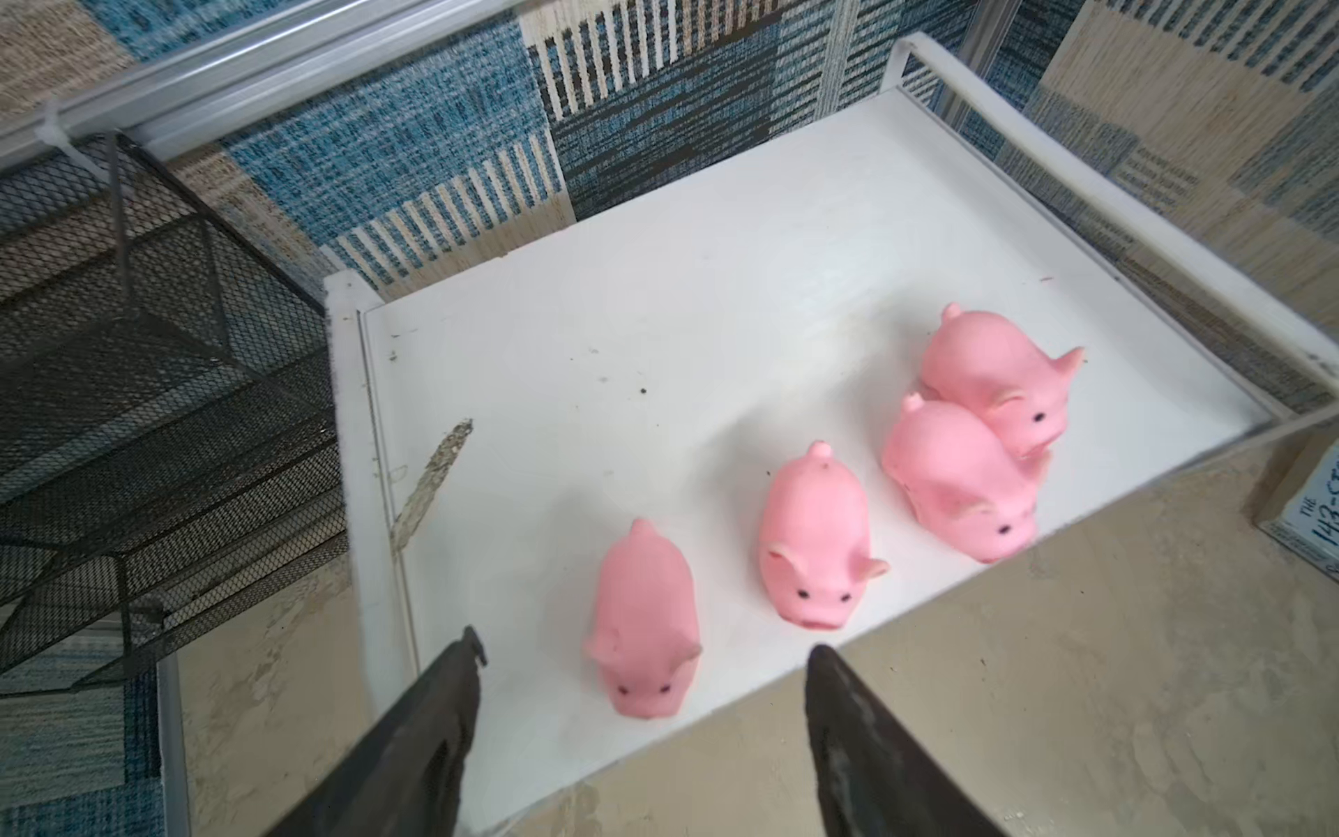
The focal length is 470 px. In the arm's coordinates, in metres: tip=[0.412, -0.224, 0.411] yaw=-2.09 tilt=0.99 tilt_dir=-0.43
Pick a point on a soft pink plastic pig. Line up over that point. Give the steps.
Soft pink plastic pig: pixel (644, 646)
Going straight down, the gripper lands at: (655, 678)
Gap right in the picture ≈ -0.003 m
Gap up in the picture ≈ 0.007 m
Picture right, in the arm's axes = (cos(yaw), sin(yaw)) = (cos(-2.09), sin(-2.09)) = (-0.496, -0.868)
Picture up, in the arm's axes = (-sin(yaw), cos(yaw)) = (0.868, -0.496)
Move = gap right × picture right + gap up × picture up = -0.003 × (-0.496, -0.868) + 0.007 × (0.868, -0.496) = (0.008, -0.001) m
Target = tip + move = (0.412, -0.224) + (0.008, -0.001) = (0.420, -0.225) m
Length of the move = √(0.008² + (-0.001)²) = 0.008 m
Lined up before moving (within 0.02 m)? 0.008 < 0.02, so yes
